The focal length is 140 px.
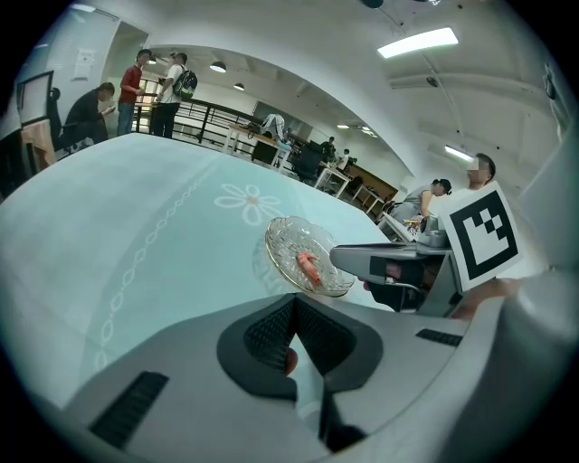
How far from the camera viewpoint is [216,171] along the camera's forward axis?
1.028 ft

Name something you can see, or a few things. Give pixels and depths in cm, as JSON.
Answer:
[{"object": "shrimp", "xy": [310, 266], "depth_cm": 19.7}, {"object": "plate", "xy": [280, 236], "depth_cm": 21.0}]

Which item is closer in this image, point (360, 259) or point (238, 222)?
point (360, 259)

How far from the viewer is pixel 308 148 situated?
2.52m

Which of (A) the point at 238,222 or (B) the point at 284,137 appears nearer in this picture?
(A) the point at 238,222

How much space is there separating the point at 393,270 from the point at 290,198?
1.051 ft

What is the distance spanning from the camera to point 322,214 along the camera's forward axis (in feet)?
1.33

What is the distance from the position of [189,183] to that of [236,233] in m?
0.16

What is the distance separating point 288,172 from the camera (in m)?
3.08

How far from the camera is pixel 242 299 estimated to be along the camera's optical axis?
128mm

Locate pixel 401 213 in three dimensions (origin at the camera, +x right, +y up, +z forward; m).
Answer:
(1.447, 0.209, 1.514)

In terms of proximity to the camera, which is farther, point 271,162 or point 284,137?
point 271,162

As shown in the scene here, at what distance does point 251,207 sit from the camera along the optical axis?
266mm

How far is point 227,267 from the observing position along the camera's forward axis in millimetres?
149

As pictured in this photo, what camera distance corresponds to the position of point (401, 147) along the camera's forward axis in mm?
2812

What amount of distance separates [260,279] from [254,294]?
0.068 feet

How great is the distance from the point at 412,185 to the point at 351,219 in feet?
16.24

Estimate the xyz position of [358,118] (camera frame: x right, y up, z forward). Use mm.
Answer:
(1519, 2513, 2401)
